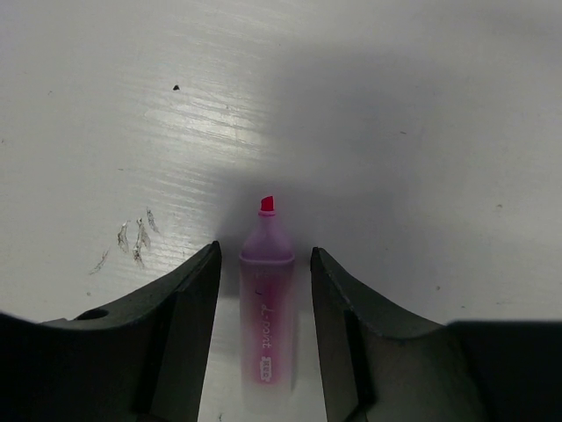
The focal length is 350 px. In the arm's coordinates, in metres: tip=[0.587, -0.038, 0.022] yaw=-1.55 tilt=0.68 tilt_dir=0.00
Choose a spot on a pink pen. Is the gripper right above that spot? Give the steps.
Pink pen: pixel (266, 255)
Spot straight below the gripper: (266, 254)
Error right in the image ~ 0.000 m
Error up in the image ~ 0.002 m
Image right, in the arm's axes = (cos(yaw), sin(yaw)) = (cos(-1.55), sin(-1.55)) = (0.021, -1.000)
Image up, in the arm's axes = (-sin(yaw), cos(yaw)) = (1.000, 0.021)
Move = error right * image right + error up * image up = 0.000 * (0.021, -1.000) + 0.002 * (1.000, 0.021) = (0.002, 0.000) m
Target = tip + move = (0.587, -0.038) + (0.002, 0.000) = (0.589, -0.038) m
Distance to move = sqrt(0.002**2 + 0.000**2) = 0.002 m
Lined up (within 0.02 m)? 0.002 < 0.02, so yes
